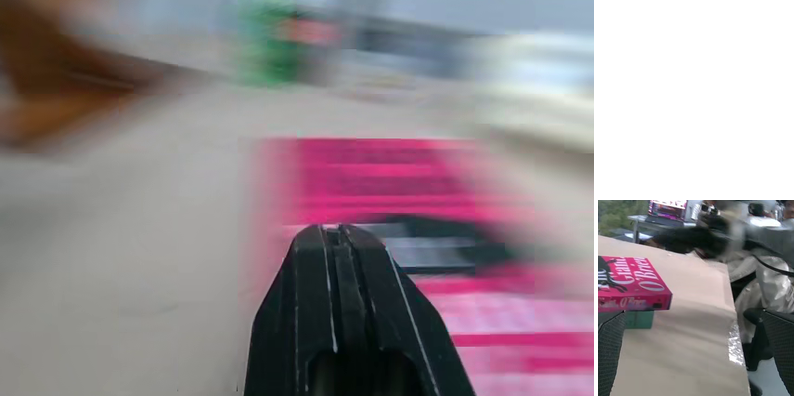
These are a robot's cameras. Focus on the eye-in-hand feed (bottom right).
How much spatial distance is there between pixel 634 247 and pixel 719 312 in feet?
1.44

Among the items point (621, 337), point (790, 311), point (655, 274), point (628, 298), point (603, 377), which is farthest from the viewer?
point (790, 311)

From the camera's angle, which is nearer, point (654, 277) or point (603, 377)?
point (603, 377)

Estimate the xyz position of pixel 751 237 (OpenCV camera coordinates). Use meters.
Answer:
(0.082, -0.091, 0.319)

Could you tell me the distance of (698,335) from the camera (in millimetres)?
339

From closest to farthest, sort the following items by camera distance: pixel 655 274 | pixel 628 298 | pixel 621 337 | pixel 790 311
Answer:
pixel 621 337, pixel 628 298, pixel 655 274, pixel 790 311

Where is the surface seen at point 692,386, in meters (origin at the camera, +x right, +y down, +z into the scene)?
(-0.005, 0.106, 0.243)

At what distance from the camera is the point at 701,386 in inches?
9.69

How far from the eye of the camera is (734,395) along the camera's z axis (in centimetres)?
24.8

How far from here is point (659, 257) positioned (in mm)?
661

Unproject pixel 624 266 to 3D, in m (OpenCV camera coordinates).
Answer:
(-0.127, -0.056, 0.353)

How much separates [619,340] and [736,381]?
0.714 feet

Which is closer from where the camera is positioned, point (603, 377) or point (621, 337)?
point (603, 377)

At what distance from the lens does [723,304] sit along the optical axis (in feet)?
1.53

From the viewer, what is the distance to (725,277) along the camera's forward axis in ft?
2.23

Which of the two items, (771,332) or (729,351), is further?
(729,351)

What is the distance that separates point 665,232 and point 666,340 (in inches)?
6.60

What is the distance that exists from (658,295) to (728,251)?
4.81 inches

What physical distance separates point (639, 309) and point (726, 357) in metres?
0.15

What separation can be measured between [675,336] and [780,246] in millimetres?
207

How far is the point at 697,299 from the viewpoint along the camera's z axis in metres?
0.45

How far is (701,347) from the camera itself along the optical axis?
1.022ft

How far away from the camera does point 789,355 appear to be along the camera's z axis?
83 millimetres
